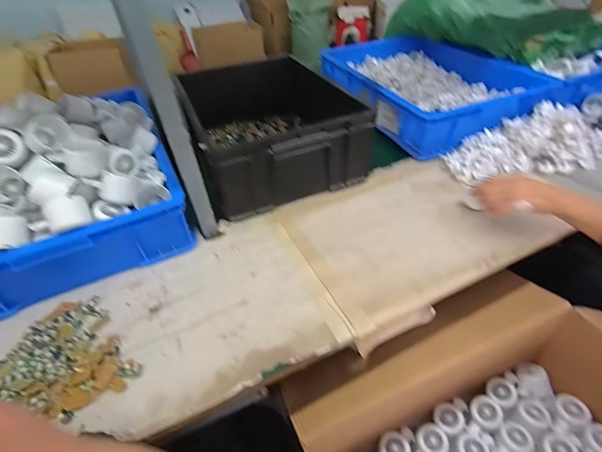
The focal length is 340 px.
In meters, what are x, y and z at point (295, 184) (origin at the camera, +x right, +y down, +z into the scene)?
(-0.011, -0.085, 0.694)

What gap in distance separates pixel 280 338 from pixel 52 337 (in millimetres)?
344

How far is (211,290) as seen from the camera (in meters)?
0.57

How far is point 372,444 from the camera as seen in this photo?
64.4 centimetres

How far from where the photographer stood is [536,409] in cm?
66.6

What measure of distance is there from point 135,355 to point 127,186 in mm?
272

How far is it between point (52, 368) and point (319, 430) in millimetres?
387

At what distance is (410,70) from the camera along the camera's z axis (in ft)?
3.86

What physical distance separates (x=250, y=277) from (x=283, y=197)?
198 millimetres

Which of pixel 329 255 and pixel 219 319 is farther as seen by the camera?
pixel 329 255

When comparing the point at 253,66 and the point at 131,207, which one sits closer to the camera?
the point at 131,207

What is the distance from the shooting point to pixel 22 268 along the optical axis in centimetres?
50.6

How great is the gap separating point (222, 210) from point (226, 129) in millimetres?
381

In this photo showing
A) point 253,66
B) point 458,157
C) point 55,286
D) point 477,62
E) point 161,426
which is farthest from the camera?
point 477,62

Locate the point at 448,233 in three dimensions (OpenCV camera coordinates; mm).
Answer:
(281, 14, 646)

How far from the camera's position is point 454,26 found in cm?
106.3

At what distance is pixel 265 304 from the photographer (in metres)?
0.54

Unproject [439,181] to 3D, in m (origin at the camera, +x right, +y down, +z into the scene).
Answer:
(0.313, -0.100, 0.766)

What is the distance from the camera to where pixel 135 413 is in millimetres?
426

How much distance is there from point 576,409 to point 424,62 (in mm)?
1093

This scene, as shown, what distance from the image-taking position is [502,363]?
2.334 feet

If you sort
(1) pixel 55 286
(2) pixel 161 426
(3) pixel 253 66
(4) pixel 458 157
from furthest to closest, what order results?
(3) pixel 253 66 → (4) pixel 458 157 → (1) pixel 55 286 → (2) pixel 161 426

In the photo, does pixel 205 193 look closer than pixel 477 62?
Yes
